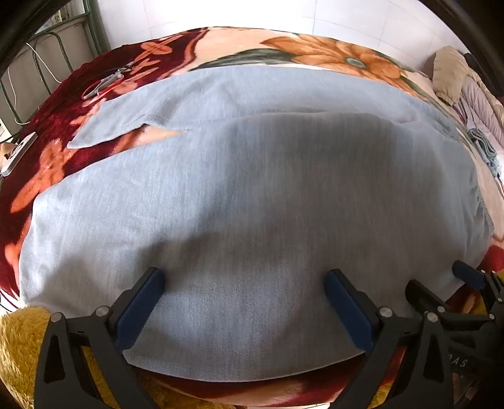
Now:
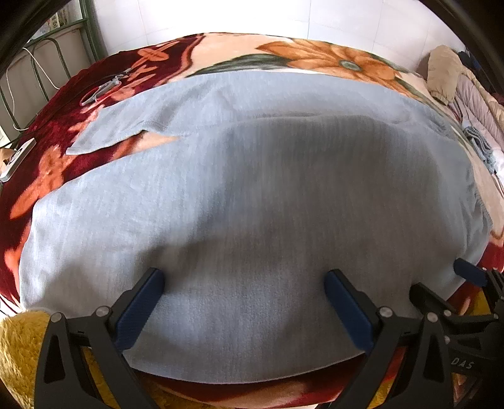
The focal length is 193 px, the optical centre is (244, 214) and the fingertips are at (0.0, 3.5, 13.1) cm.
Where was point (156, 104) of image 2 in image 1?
[158, 98]
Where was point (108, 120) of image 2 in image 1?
[110, 114]
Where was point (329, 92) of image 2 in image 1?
[334, 89]
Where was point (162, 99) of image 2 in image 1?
[164, 92]
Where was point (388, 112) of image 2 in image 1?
[394, 111]
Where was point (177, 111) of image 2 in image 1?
[180, 105]
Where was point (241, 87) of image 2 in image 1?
[245, 82]
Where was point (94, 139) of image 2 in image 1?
[95, 132]
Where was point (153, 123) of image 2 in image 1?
[155, 116]
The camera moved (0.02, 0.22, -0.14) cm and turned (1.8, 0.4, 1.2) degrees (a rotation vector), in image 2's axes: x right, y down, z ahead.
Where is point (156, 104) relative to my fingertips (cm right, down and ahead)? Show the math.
In image 1: (158, 98)
Lens distortion: too large to triangulate
Depth ≈ 18.7 cm
Right of the camera ≈ -10.5 cm
Down from the camera ≈ -13.2 cm
Offset = (right, down, depth) - fingertips = (-10.5, -13.2, 18.7) - (0.0, 3.5, 13.1) = (-10.5, -16.7, 5.6) cm
Between the fingers? no
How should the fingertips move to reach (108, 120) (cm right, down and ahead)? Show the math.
In image 1: (110, 114)
Lens distortion: too large to triangulate
Depth ≈ 19.7 cm
Right of the camera ≈ -18.9 cm
Down from the camera ≈ -13.2 cm
Offset = (right, down, depth) - fingertips = (-18.9, -13.2, 19.7) - (0.0, 3.5, 13.1) = (-18.9, -16.7, 6.6) cm
Between the fingers? no
